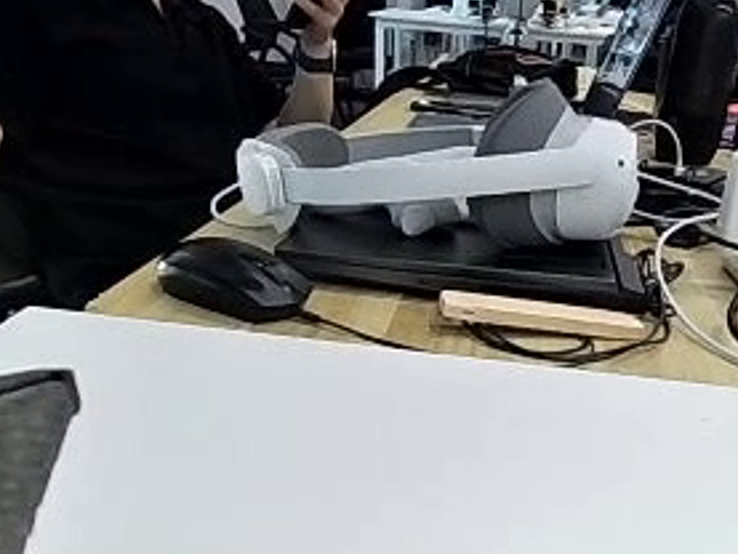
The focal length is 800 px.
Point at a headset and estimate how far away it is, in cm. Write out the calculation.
Position in the image: (547, 174)
Endpoints: (243, 197), (634, 152)
Apparent size = sqrt((634 - 243)^2 + (197 - 152)^2) = 394 px
Actual size ≈ 28.2 cm
Depth = focal length * actual size / apparent size = 800 * 28.2 / 394 = 57.3 cm
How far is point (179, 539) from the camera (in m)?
0.312
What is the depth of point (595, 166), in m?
0.550
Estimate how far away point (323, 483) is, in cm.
35.0
